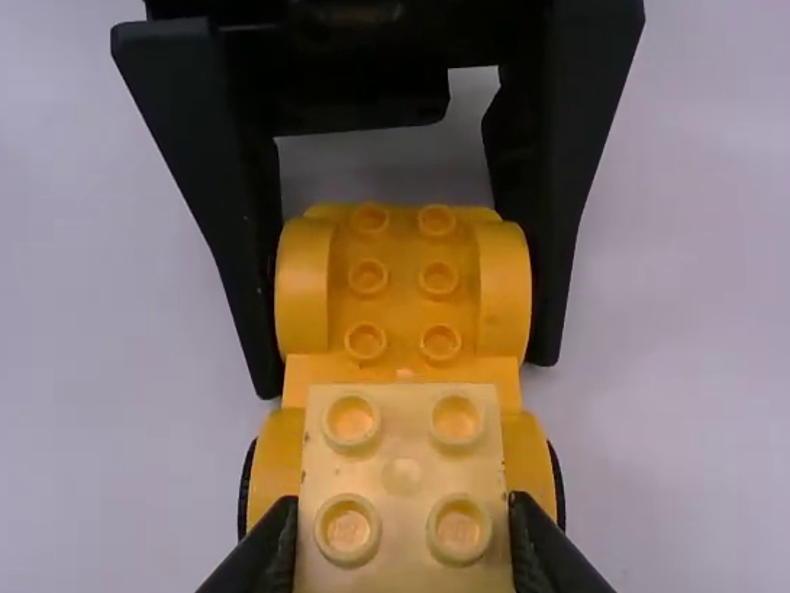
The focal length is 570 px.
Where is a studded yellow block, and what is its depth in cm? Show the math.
Pixel: (403, 558)
Edge pixels: (299, 521), (506, 521)
Span in pixels = 506 - 299 = 207 px
Physical span ~ 3.1 cm
Depth = focal length * physical span / span in pixels = 570 * 3.1 / 207 = 8.5 cm
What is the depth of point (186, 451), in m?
0.13
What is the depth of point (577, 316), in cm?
15.2
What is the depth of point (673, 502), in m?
0.13
